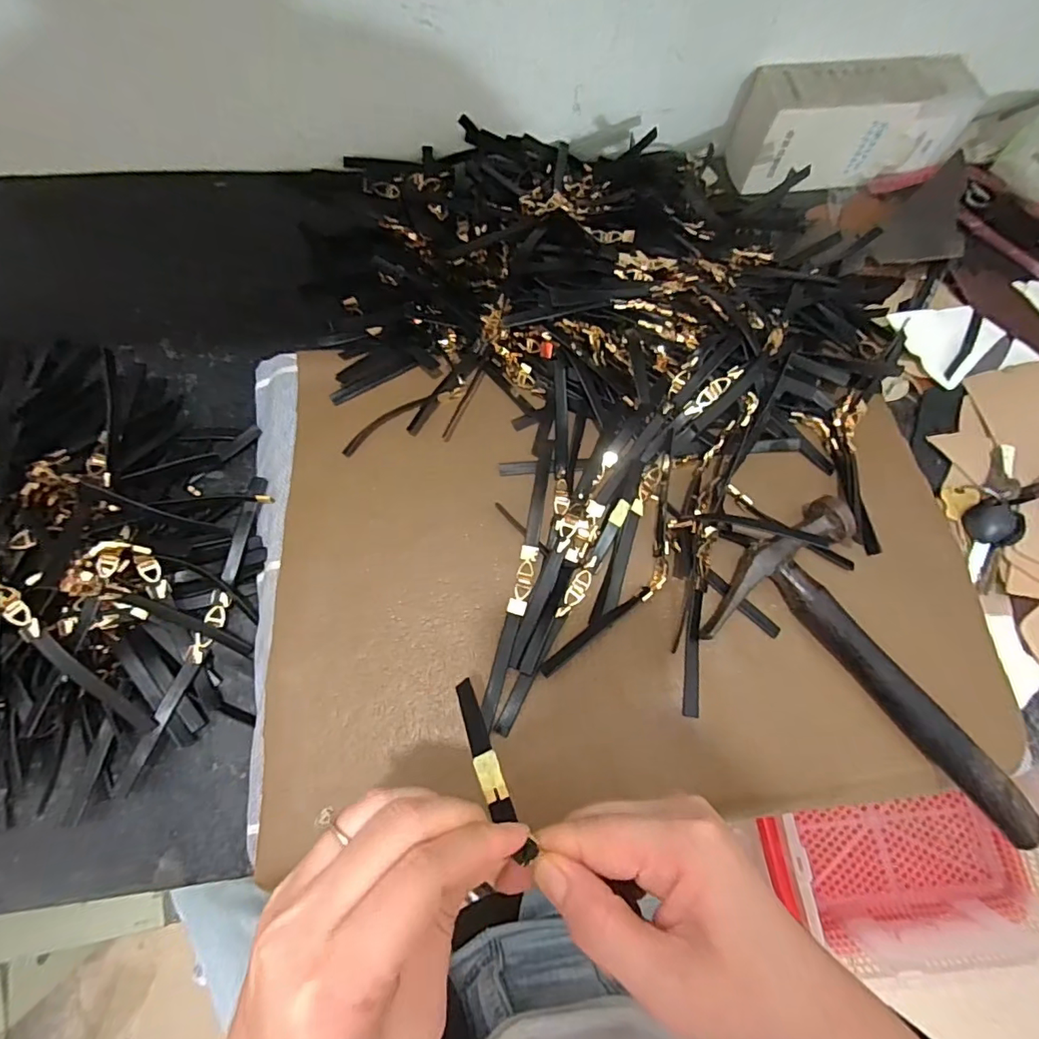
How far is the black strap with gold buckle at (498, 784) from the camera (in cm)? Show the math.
Endpoints: (455, 686), (527, 865)
Real size ~ 8.9 cm
Apparent size = sqrt((527 - 455)**2 + (865 - 686)**2) = 193 px
Focal length ~ 530 px
Distance from the camera = focal length * real size / apparent size = 530 * 8.9 / 193 = 24.4 cm
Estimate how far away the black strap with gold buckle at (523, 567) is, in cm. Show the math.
Endpoints: (552, 441), (490, 728)
Real size ~ 20.7 cm
Apparent size = sqrt((552 - 490)**2 + (728 - 441)**2) = 294 px
Distance from the camera = focal length * real size / apparent size = 530 * 20.7 / 294 = 37.3 cm
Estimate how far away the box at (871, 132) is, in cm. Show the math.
Endpoints: (731, 117), (984, 102)
Real size ~ 25.1 cm
Apparent size = sqrt((984 - 731)**2 + (117 - 102)**2) = 253 px
Distance from the camera = focal length * real size / apparent size = 530 * 25.1 / 253 = 52.6 cm
